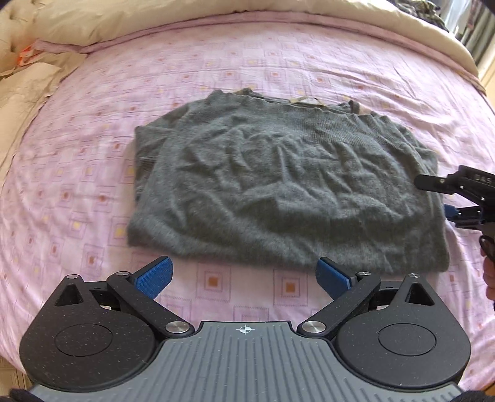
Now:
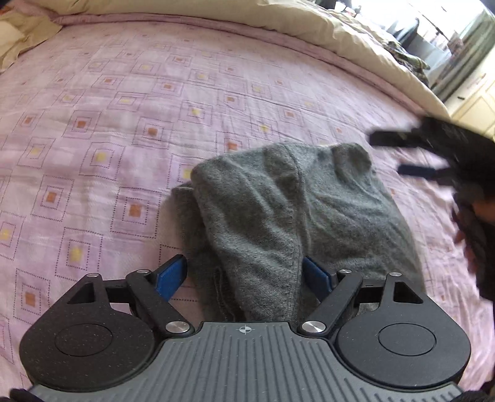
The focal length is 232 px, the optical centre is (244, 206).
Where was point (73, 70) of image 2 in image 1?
[96, 85]
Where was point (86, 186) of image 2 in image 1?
[99, 141]
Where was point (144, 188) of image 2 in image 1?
[124, 136]
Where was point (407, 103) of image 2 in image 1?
[402, 42]
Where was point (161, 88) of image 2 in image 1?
[144, 83]
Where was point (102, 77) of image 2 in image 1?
[112, 85]
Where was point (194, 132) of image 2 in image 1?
[156, 103]
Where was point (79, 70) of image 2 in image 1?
[100, 84]
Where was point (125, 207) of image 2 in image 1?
[114, 146]
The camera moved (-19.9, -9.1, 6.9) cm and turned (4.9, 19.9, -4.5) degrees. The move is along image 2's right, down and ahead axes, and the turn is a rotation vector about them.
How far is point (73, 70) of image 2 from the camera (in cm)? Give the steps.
In image 1: (96, 85)
Lens distortion: too large to triangulate
Estimated depth: about 21.7 cm
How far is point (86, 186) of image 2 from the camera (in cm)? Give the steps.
In image 1: (99, 141)
Lens distortion: too large to triangulate
Estimated depth: about 15.8 cm
